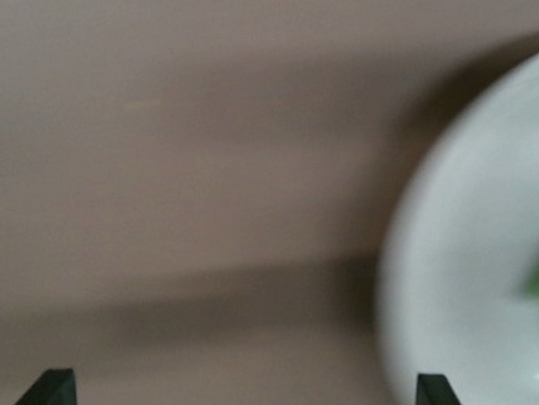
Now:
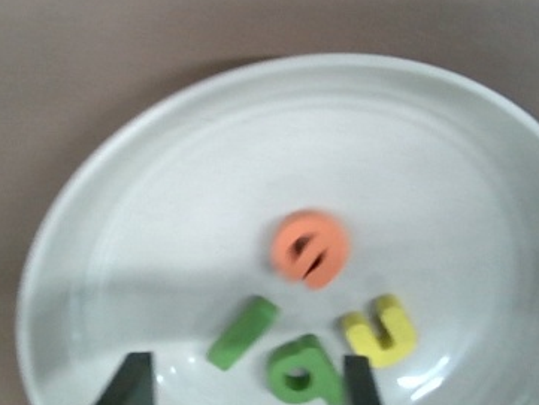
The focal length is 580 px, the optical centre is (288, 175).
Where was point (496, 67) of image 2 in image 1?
out of view
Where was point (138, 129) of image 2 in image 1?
[525, 77]
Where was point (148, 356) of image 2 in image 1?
on the gripper
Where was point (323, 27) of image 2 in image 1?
out of view
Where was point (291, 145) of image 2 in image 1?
out of view
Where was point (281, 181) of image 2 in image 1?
out of view
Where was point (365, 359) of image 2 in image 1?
on the gripper
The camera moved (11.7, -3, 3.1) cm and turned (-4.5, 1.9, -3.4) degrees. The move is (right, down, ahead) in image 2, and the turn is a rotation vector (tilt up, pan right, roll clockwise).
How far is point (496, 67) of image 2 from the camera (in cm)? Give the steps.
Match in image 1: out of view, so can't triangulate
Depth ≈ 19.3 cm
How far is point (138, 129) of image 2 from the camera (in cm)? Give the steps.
Match in image 1: (525, 77)
Lens distortion: small
Corrected for the turn = (525, 77) rotated by (4.5, -1.9, 3.4) degrees = (513, 45)
Parallax in x = 513 - 138 = 375 px
Pixels from centre = 513 - 288 = 225 px
Depth = (focal length × move right - pixels from centre × move ahead) / parallax = (580 × 11.7 - 225 × 3.1) / 375 = (6786 - 697.5) / 375 = 6088.5 / 375 = 16.2 cm
